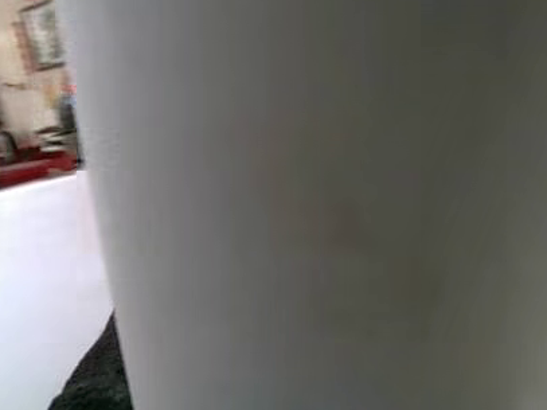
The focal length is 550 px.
### Please report the distance between the lens and the surface at <112, 66>. Answer in a sentence.
It's 0.050 m away.

### the depth at the surface at <312, 174>? Tell me briefly.
About 0.048 m.

### So how far away from us is the surface at <469, 218> in this picture? Tell me briefly.
0.049 m or so.

### How far does the surface at <112, 66> sit from the surface at <312, 174>? Tell me briefly.
approx 0.021 m

### The surface at <272, 148> and the surface at <469, 218>: distance? Tell me briefly.
About 0.018 m.

### How far from the camera would you say the surface at <414, 291> is? Tell me briefly.
Depth: 0.051 m.

